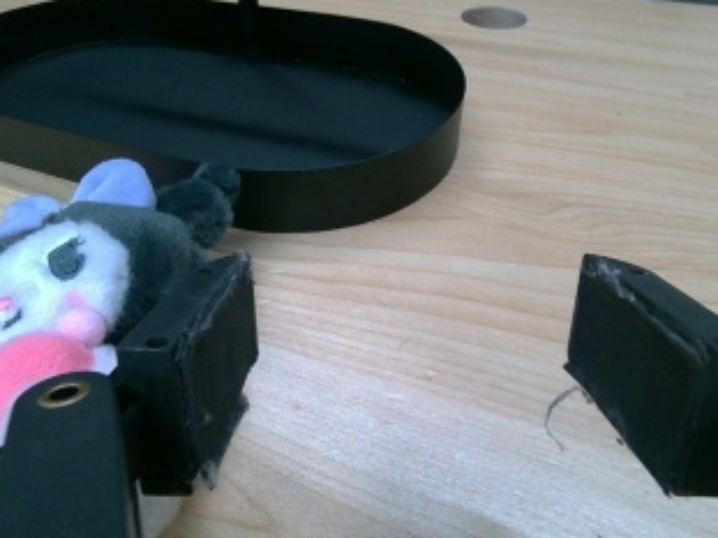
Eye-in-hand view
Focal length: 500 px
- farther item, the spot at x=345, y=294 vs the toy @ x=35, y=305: The spot at x=345, y=294
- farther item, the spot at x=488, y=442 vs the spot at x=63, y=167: The spot at x=63, y=167
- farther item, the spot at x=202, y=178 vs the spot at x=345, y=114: The spot at x=345, y=114
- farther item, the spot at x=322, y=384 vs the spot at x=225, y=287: The spot at x=322, y=384
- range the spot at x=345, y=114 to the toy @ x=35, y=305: 18.7 cm
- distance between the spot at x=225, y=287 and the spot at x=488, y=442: 8.9 cm
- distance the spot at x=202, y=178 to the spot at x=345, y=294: 6.3 cm
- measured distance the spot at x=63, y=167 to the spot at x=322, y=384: 16.4 cm
